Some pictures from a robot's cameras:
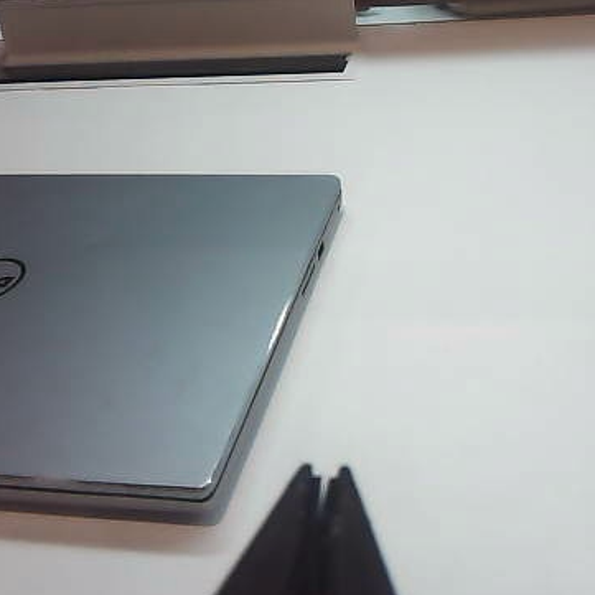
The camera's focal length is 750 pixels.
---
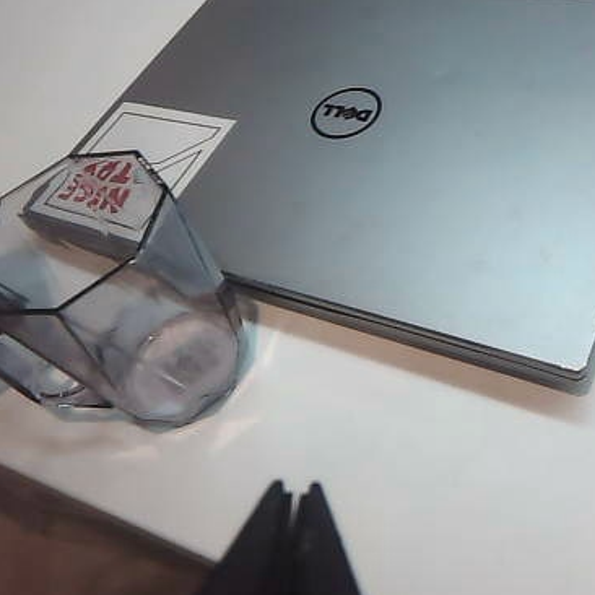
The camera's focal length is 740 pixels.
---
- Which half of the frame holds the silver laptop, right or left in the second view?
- right
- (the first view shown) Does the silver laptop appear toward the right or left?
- left
